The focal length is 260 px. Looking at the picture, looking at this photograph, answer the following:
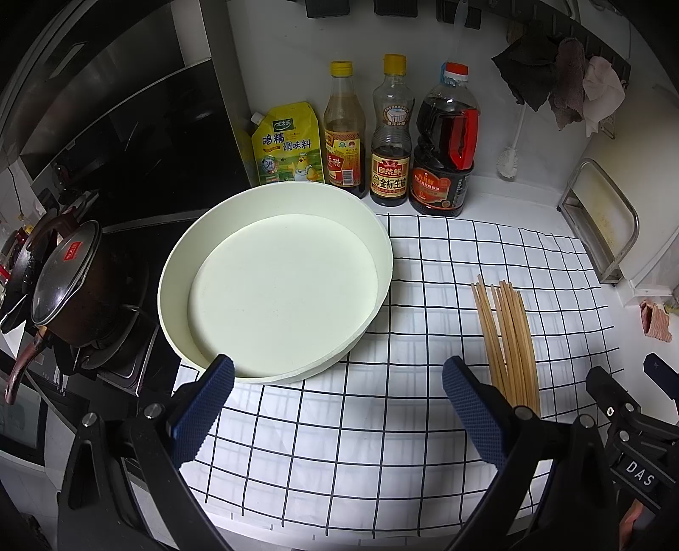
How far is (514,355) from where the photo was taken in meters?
0.268

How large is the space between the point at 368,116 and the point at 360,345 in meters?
0.350

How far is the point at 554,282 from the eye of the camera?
1.044 ft

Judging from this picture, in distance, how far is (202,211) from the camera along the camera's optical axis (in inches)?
18.37

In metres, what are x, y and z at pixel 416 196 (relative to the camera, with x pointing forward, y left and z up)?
(0.406, -0.131, 0.147)

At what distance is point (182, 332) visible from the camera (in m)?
0.274

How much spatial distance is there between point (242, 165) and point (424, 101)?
0.305 meters

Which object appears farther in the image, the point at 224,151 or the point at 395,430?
the point at 224,151

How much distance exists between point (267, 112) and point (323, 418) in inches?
18.85

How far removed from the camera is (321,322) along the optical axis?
294 millimetres

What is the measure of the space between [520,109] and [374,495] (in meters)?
0.602

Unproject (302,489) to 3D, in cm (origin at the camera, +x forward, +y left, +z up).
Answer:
(20.6, 3.7, -21.3)

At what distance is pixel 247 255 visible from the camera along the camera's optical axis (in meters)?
0.360

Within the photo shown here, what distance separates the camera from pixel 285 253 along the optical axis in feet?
1.169

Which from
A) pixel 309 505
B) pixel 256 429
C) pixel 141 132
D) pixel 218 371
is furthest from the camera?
pixel 141 132

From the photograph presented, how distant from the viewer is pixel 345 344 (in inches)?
8.56

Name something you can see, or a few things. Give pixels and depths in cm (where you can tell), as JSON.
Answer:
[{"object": "lidded pot", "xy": [68, 288]}, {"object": "yellow seasoning pouch", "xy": [289, 144], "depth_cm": 41.1}, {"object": "round cream basin", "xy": [276, 280], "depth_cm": 33.1}]

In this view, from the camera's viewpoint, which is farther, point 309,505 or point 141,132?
point 141,132
